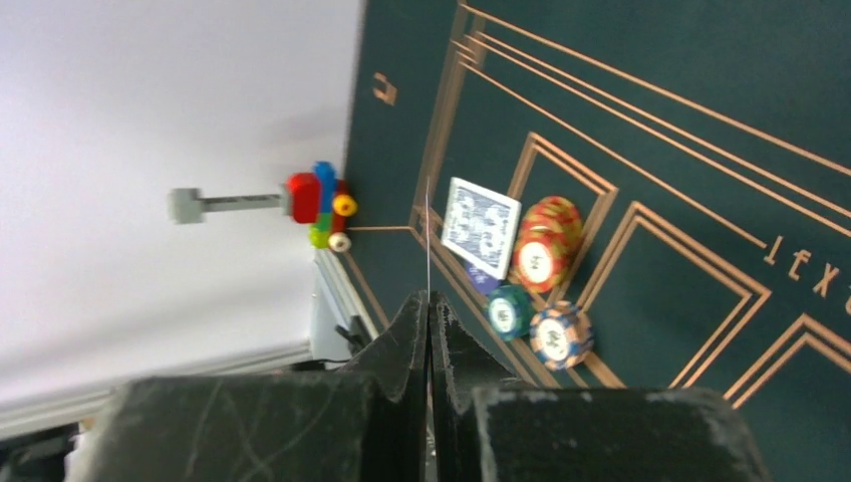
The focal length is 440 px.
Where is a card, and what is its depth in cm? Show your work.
Location: (483, 213)
Endpoints: (471, 263), (487, 188)
Size in pixels = sqrt((487 - 471)^2 + (263 - 188)^2) = 77 px
Actual size ≈ 6.4 cm
Distance from the camera = focal length * actual size / size in pixels = 440 * 6.4 / 77 = 36.6 cm
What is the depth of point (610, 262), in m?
0.26
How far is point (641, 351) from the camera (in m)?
0.25
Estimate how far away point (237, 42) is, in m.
0.53
